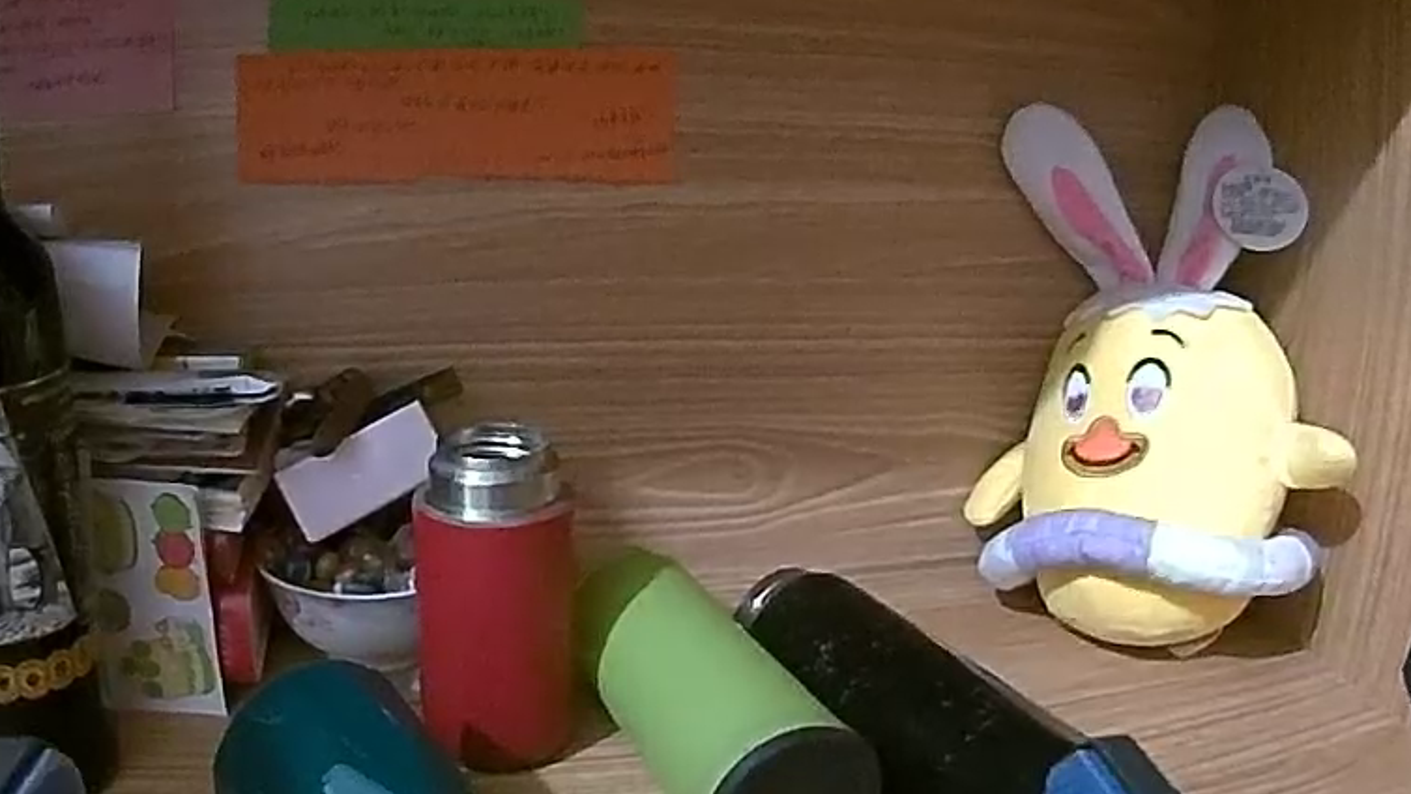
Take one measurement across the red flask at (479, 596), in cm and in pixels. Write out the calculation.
True span ~ 5.7 cm
Endpoints: (418, 596), (573, 596)
Span in pixels = 573 - 418 = 155 px
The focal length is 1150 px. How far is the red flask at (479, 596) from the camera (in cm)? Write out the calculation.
Distance = focal length * true span / span in pixels = 1150 * 5.7 / 155 = 42.3 cm
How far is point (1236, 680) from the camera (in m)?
0.485
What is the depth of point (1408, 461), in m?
0.433
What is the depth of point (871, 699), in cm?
39.3
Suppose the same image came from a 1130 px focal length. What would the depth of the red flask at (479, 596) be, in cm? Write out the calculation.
Distance = focal length * true span / span in pixels = 1130 * 5.7 / 155 = 41.6 cm
